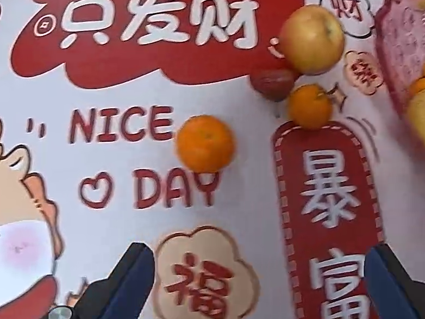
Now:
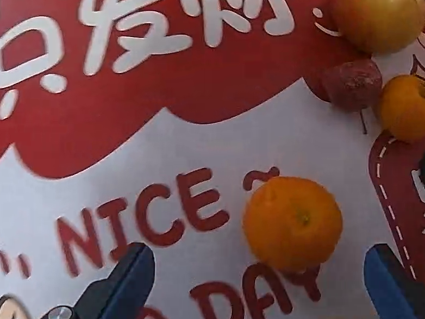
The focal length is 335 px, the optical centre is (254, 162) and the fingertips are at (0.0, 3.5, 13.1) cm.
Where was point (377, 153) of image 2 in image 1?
[282, 131]
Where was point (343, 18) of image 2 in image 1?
[283, 45]
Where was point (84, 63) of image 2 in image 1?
[122, 33]
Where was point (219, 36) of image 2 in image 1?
[205, 39]
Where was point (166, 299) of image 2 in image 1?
[118, 171]
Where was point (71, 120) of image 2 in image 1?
[104, 61]
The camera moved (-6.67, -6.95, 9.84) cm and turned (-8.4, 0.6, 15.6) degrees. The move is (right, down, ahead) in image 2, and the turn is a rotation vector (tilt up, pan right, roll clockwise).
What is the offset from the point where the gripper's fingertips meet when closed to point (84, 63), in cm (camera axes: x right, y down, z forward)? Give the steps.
Match in image 1: (122, 33)
Lens distortion: too large to triangulate
Depth by eye ≈ 17.7 cm
Right of the camera ≈ -10.3 cm
Down from the camera ≈ -6.0 cm
From the fingertips = (right, down, depth) - fingertips = (-10.3, -6.0, 17.7) - (0.0, 3.5, 13.1) = (-10.3, -9.5, 4.6) cm
Between the fingers? no
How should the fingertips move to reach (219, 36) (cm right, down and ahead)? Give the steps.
Match in image 1: (205, 39)
Lens distortion: too large to triangulate
Depth by eye ≈ 19.4 cm
Right of the camera ≈ -2.2 cm
Down from the camera ≈ -7.7 cm
From the fingertips = (right, down, depth) - fingertips = (-2.2, -7.7, 19.4) - (0.0, 3.5, 13.1) = (-2.2, -11.2, 6.3) cm
Between the fingers? no
